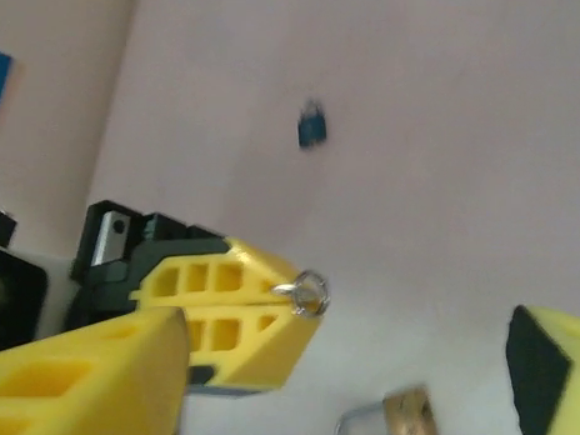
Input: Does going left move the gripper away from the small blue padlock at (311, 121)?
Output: No.
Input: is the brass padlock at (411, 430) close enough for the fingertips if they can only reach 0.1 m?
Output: No.
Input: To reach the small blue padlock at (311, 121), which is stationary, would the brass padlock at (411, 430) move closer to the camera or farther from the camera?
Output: Farther.
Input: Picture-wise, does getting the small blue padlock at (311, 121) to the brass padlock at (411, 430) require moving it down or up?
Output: Down.
